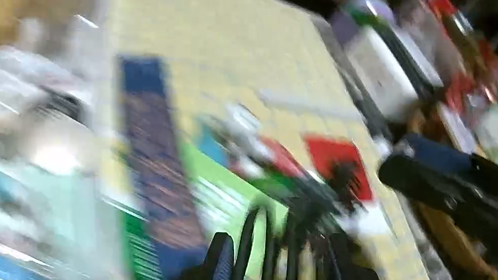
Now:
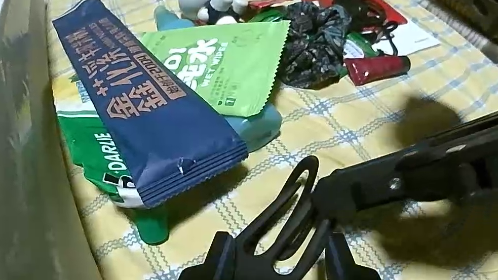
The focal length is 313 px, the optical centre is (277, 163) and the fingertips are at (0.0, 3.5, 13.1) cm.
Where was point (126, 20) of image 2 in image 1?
[176, 103]
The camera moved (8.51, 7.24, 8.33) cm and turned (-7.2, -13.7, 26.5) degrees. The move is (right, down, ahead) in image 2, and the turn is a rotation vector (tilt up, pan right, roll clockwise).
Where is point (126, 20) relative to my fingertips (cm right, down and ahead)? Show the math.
In image 1: (176, 103)
Lens distortion: too large to triangulate
Depth by eye ≈ 25.8 cm
Right of the camera ≈ -14.8 cm
Down from the camera ≈ -14.1 cm
From the fingertips = (right, down, depth) - fingertips = (-14.8, -14.1, 25.8) - (0.0, 3.5, 13.1) = (-14.8, -17.6, 12.7) cm
Would the fingertips close on that exact spot? no
